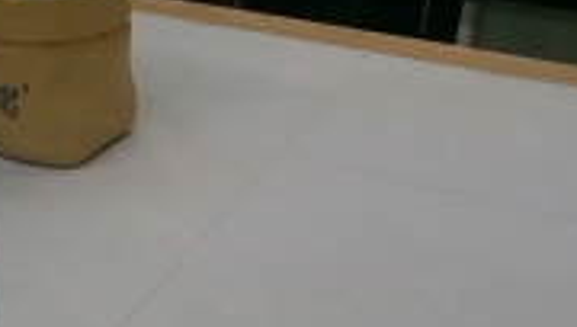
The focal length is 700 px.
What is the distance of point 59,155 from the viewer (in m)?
0.30

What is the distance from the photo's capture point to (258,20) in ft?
1.75

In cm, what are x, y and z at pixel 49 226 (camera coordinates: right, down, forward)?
(-9.3, 2.4, 26.8)

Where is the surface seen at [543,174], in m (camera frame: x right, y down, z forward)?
(0.115, 0.005, 0.319)

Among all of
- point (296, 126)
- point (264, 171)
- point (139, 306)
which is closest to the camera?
point (139, 306)

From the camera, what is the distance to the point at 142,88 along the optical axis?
0.39 metres

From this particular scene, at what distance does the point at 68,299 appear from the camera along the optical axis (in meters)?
0.23

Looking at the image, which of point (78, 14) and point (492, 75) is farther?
point (492, 75)

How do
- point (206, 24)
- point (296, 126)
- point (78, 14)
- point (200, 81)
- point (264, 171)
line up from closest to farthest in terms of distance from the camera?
1. point (78, 14)
2. point (264, 171)
3. point (296, 126)
4. point (200, 81)
5. point (206, 24)

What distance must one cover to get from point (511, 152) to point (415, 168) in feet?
0.17

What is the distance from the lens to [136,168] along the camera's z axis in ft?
1.02

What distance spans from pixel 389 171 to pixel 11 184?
0.544 feet

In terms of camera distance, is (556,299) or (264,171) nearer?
(556,299)

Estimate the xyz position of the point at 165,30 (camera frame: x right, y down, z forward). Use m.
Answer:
(-0.084, -0.090, 0.480)

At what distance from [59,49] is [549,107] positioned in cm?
25.7

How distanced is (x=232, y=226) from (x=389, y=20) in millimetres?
1588

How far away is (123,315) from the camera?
226 mm

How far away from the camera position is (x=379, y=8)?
1780 millimetres

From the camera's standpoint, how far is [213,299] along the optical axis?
23.4 centimetres

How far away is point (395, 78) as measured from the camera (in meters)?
0.42

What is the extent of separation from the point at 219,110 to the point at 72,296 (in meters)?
0.16

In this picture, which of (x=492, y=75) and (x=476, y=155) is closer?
(x=476, y=155)

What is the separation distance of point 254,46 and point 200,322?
10.46 inches
